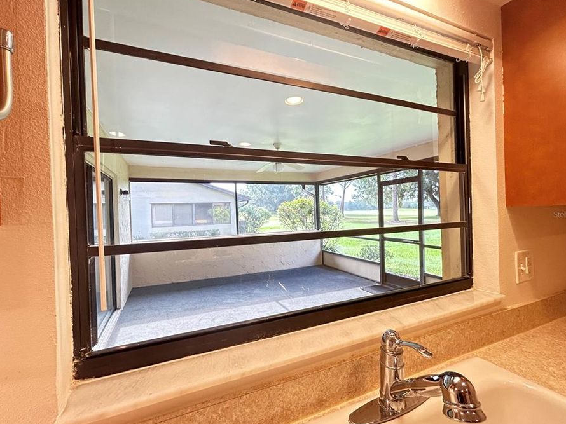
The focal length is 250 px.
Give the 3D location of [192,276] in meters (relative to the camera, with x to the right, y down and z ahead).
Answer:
(-0.54, 0.38, 1.48)

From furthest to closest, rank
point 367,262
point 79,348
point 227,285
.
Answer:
point 367,262 → point 227,285 → point 79,348

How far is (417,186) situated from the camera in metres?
1.64

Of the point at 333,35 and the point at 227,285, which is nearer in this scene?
the point at 333,35

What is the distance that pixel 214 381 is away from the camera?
1.71ft

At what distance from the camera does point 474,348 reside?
2.87 feet

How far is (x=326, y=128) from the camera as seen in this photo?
169cm

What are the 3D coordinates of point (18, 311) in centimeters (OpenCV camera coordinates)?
(-47, 18, 45)

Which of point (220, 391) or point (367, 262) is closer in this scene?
point (220, 391)

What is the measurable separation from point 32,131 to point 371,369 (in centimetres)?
95

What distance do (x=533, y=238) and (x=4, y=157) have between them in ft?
5.44

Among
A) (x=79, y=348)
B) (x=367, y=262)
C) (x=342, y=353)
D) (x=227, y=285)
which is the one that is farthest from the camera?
(x=367, y=262)

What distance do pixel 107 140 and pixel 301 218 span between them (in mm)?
839

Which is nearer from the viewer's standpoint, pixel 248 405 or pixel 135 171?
pixel 248 405

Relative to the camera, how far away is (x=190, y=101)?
1155 mm

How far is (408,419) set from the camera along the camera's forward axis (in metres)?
0.63

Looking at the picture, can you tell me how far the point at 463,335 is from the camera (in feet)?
2.79

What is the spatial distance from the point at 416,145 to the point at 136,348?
50.7 inches

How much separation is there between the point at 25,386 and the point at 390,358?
2.43ft

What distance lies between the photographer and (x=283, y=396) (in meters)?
0.59

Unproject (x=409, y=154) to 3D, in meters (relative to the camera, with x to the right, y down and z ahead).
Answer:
(0.54, -0.25, 1.07)

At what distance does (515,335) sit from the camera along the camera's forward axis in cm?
96

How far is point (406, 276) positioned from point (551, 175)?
104cm
